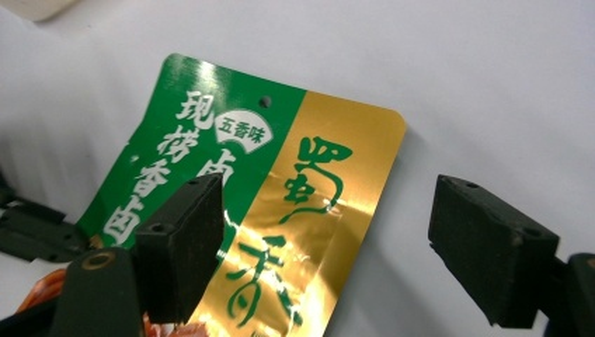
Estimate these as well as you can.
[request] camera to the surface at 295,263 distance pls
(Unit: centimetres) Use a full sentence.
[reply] From the viewpoint of this photo, the surface at 295,263 is 15.1 centimetres away.
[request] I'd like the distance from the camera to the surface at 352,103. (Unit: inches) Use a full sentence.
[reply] The distance from the camera to the surface at 352,103 is 6.6 inches.
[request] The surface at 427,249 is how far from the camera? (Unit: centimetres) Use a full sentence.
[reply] From the lens, the surface at 427,249 is about 14.6 centimetres away.
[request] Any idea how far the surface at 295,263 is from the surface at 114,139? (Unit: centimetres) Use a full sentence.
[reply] The distance separating the surface at 295,263 and the surface at 114,139 is roughly 15.5 centimetres.
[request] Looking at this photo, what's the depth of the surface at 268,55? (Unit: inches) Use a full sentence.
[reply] From where the picture was taken, the surface at 268,55 is about 8.2 inches away.
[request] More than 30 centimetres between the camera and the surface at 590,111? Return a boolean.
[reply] False
